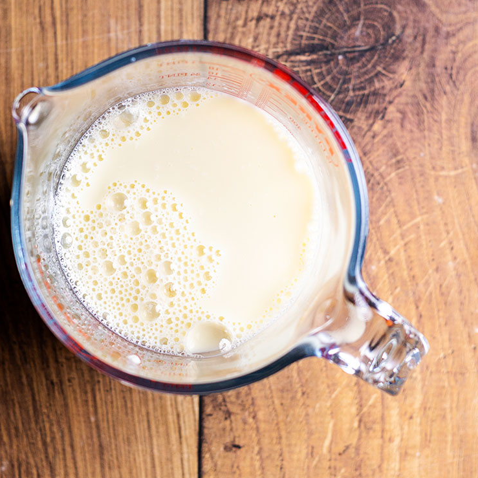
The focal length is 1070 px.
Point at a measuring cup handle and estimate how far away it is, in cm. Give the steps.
Position in the image: (372, 341)
Endpoints: (335, 317), (412, 368)
Apparent size = √((412 - 335)² + (368 - 317)²) = 92 px
Real size ≈ 3.0 cm
Depth = focal length · real size / apparent size = 1070 · 3.0 / 92 = 34.9 cm
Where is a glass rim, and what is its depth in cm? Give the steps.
Position in the image: (190, 49)
Endpoints: (59, 340), (306, 86)
Apparent size = √((306 - 59)² + (340 - 86)²) = 354 px
Real size ≈ 11.7 cm
Depth = focal length · real size / apparent size = 1070 · 11.7 / 354 = 35.4 cm
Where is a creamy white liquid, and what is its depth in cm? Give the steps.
Position in the image: (185, 220)
Endpoints: (102, 319), (271, 118)
Apparent size = √((271 - 102)² + (319 - 118)²) = 263 px
Real size ≈ 9.2 cm
Depth = focal length · real size / apparent size = 1070 · 9.2 / 263 = 37.4 cm
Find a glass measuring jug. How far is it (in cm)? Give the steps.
Position in the image: (339, 259)
Endpoints: (19, 96), (414, 364)
Apparent size = √((414 - 19)² + (364 - 96)²) = 477 px
Real size ≈ 16.1 cm
Depth = focal length · real size / apparent size = 1070 · 16.1 / 477 = 36.1 cm
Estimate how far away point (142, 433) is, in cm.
41.7
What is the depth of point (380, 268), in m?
0.416
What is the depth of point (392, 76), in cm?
41.7
